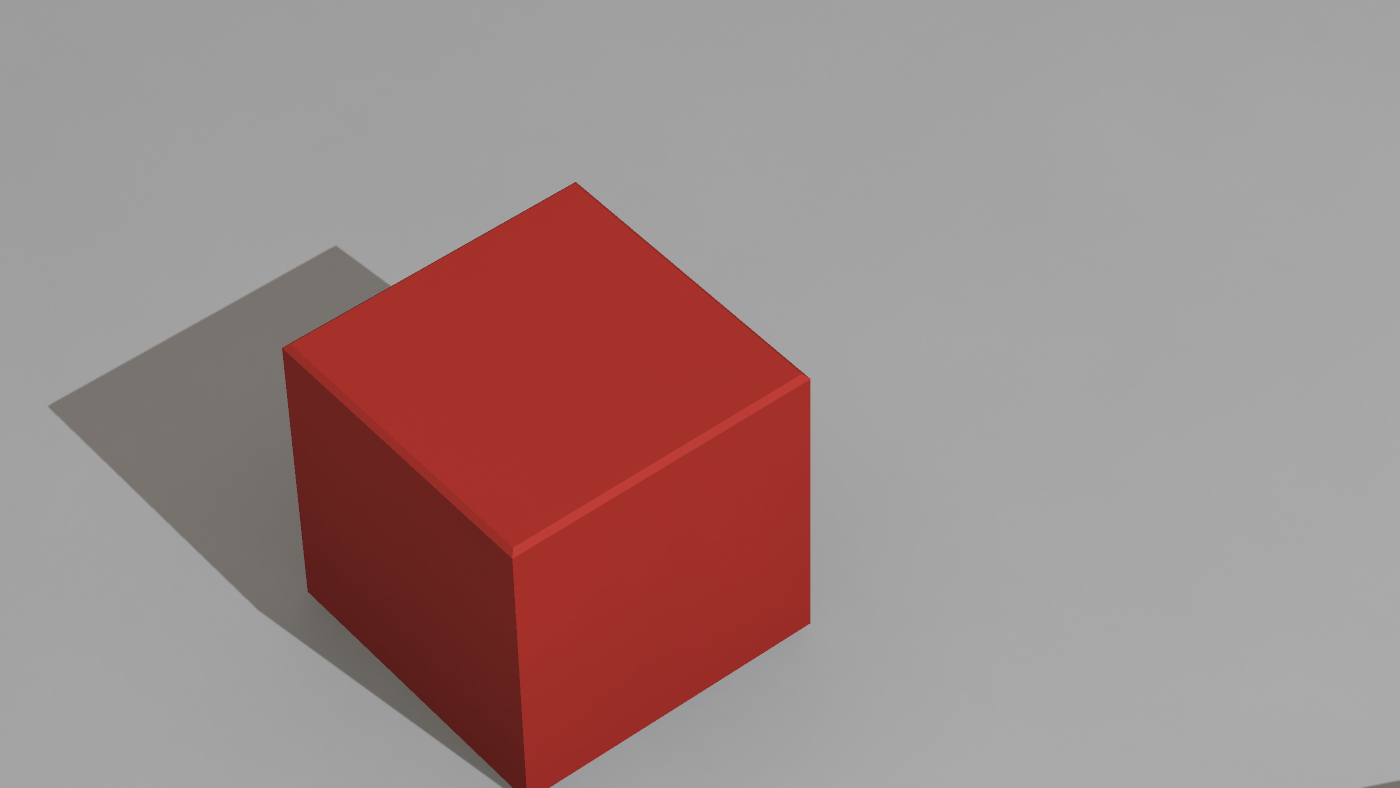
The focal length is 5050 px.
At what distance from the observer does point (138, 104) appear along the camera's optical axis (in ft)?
2.642

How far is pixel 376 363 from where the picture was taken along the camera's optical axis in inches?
27.19

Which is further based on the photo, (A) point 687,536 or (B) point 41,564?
(B) point 41,564

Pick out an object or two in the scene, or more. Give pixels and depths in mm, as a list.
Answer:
- cube (552, 486): 674 mm

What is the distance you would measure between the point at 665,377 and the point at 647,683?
4.6cm

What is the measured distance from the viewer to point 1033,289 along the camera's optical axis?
77.3 centimetres

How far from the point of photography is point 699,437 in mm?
680

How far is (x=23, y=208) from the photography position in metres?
0.789

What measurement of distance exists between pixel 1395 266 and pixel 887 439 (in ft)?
0.284

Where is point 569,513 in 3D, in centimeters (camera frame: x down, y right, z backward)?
(1.6, -1.7, -67.0)

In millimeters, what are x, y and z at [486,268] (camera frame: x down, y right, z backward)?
(-17, -30, -703)

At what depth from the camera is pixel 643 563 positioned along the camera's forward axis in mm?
687

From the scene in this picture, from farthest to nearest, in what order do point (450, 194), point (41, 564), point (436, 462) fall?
point (450, 194), point (41, 564), point (436, 462)

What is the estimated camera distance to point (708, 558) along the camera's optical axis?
697 mm

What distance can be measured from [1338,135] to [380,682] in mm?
184

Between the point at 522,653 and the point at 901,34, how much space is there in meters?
0.173

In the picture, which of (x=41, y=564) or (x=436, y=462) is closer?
(x=436, y=462)

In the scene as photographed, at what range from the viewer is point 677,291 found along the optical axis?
0.700 metres
